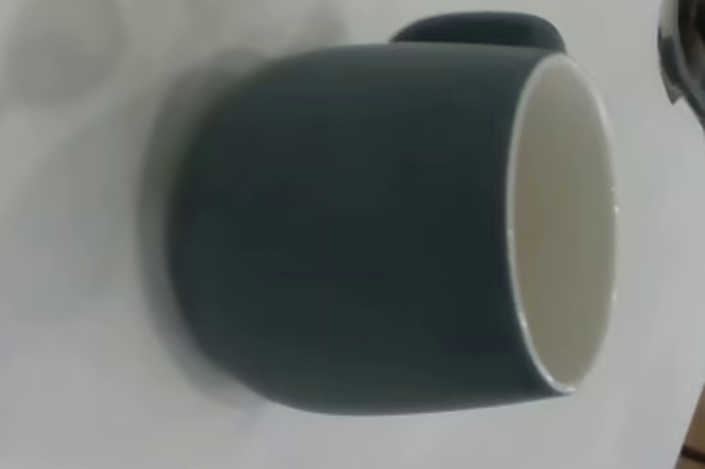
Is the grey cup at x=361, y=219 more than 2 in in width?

yes

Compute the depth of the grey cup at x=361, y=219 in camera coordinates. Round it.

10 in

